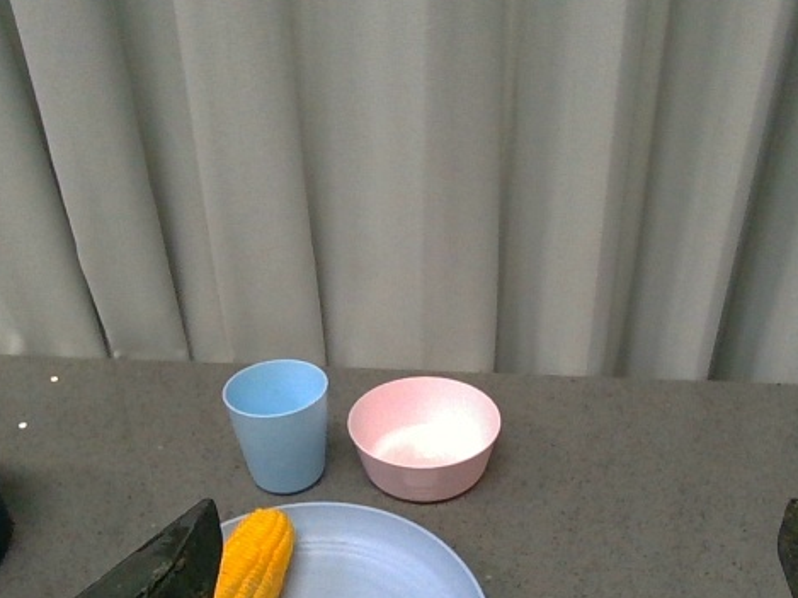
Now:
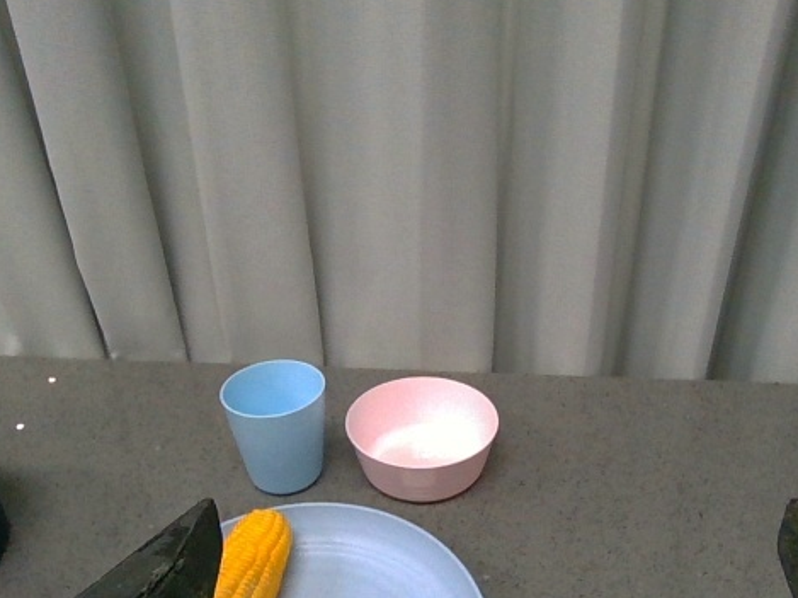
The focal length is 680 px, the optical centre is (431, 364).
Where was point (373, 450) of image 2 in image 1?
[375, 450]
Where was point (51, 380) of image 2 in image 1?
[54, 379]
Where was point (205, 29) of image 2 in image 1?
[208, 29]
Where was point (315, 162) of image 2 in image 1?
[318, 162]
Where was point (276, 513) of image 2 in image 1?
[278, 512]
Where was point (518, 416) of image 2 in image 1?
[520, 416]
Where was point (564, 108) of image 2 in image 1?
[567, 108]
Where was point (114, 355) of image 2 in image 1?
[117, 354]
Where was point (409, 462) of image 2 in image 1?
[411, 462]
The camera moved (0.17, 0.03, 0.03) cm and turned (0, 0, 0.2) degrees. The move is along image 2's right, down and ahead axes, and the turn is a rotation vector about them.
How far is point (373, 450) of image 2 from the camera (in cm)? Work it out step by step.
Same point in image 1: (375, 450)
Lens distortion: small
Without the rotation = (375, 450) rotated by (0, 0, -0.2) degrees = (375, 450)
Disparity in x = 375 − 373 = 2 px, too small to triangulate
Estimated depth ≈ 56.0 cm
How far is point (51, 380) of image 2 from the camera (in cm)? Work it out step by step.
Same point in image 1: (54, 379)
Lens distortion: small
Without the rotation = (54, 379) rotated by (0, 0, -0.2) degrees = (54, 380)
Disparity in x = 54 − 51 = 3 px, too small to triangulate
Estimated depth ≈ 67.8 cm
